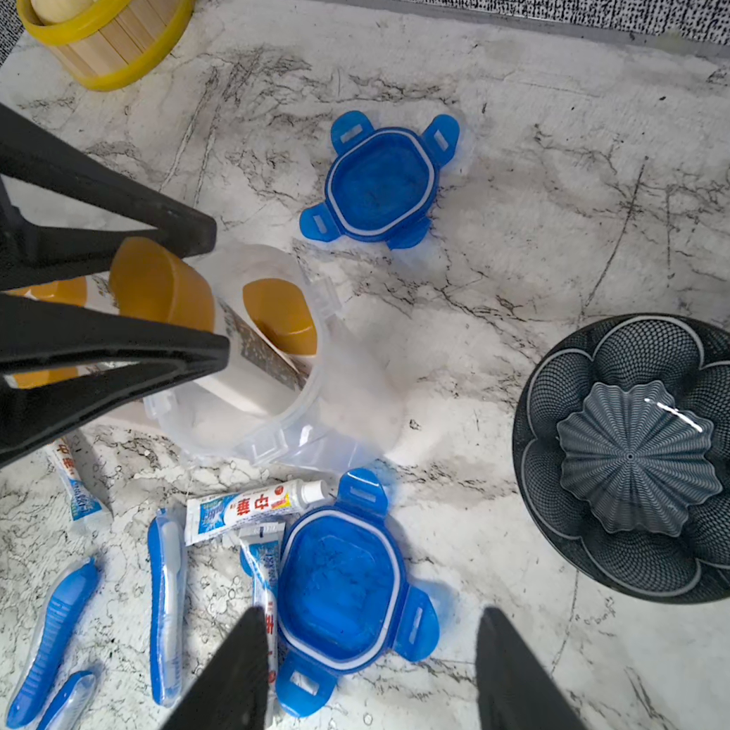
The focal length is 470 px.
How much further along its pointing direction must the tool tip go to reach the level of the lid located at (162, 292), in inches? roughly 2.8 in
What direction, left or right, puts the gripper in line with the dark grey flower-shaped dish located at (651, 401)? right
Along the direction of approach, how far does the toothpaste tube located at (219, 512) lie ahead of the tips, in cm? roughly 17.5 cm
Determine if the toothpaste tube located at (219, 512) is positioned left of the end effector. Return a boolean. true
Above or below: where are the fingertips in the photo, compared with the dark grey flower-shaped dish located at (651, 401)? below
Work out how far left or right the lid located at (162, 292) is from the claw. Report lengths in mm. left: 63 mm
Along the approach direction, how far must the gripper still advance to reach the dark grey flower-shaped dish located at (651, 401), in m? roughly 0.151 m
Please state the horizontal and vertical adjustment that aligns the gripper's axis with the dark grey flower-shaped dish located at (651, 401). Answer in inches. right: 5.6 in / down: 1.4 in
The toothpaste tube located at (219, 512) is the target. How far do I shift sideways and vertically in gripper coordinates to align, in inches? left: 4.1 in / down: 5.1 in
